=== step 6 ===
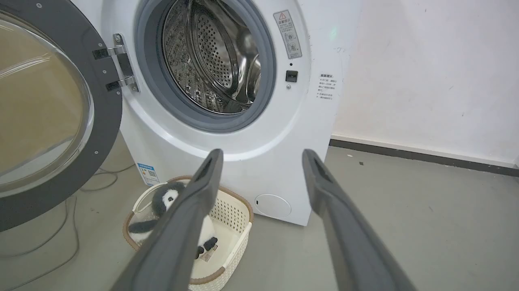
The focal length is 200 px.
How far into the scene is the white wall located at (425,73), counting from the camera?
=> 0.719 m.
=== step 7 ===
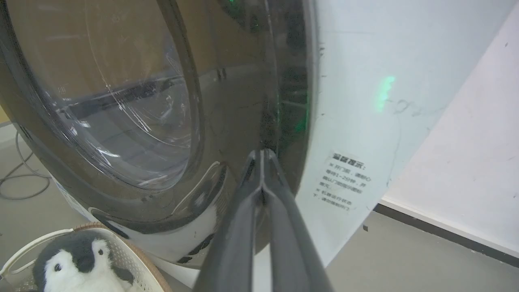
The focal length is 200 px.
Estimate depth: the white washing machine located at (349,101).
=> About 0.126 m from the camera.
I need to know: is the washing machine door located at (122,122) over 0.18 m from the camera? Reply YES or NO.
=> YES
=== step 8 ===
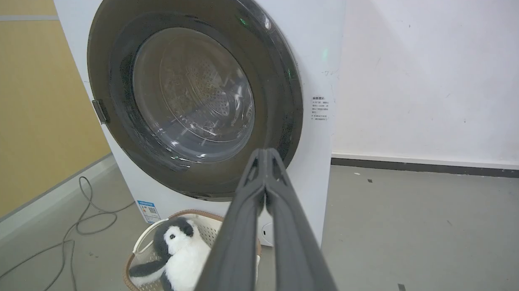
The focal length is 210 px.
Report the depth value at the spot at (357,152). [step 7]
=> That's 0.140 m.
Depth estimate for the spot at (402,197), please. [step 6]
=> Approximately 0.758 m.
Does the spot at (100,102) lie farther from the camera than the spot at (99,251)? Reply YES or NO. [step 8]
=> NO
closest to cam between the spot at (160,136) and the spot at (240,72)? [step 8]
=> The spot at (240,72) is closer to the camera.
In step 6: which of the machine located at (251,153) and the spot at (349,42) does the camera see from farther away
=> Farther: the machine located at (251,153)
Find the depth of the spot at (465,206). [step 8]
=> 0.732 m, roughly.
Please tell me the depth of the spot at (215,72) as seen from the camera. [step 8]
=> I'd say 0.449 m.
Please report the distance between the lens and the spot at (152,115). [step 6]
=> 0.575 m, roughly.
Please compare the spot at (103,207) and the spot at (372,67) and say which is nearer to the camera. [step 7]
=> Going with the spot at (372,67).
